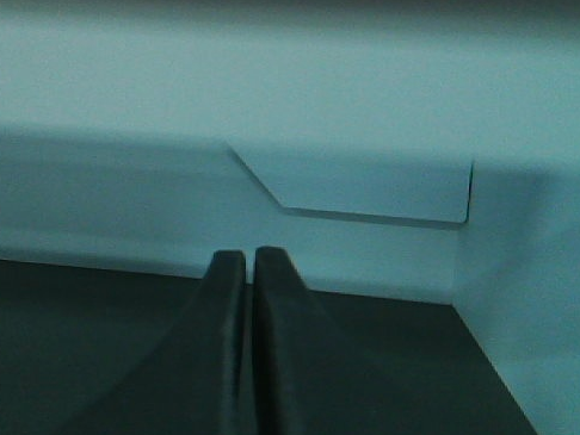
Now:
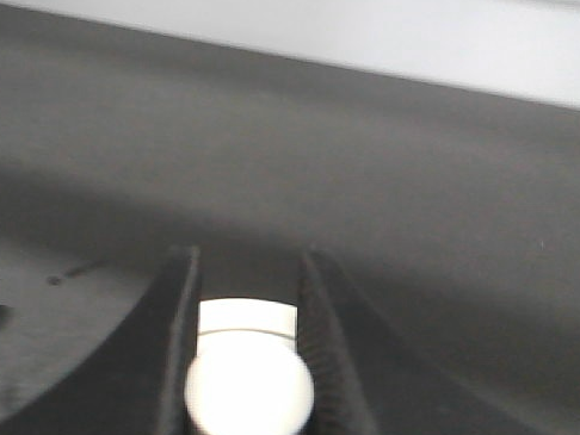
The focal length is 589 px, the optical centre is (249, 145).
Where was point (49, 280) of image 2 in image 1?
out of view
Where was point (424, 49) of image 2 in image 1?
hidden
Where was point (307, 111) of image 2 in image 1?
[155, 319]
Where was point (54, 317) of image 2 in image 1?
out of view
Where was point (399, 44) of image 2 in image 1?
hidden
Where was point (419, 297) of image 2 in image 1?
out of view
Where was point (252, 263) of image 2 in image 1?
out of view
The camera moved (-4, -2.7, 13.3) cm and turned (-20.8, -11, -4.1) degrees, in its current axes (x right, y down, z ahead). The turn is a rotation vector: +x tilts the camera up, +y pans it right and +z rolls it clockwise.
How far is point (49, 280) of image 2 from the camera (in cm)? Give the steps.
Same point in image 1: out of view, so can't triangulate
Depth ≈ 37.9 cm
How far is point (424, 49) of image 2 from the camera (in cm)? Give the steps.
Same point in image 1: hidden, so can't triangulate
Depth ≈ 75.3 cm
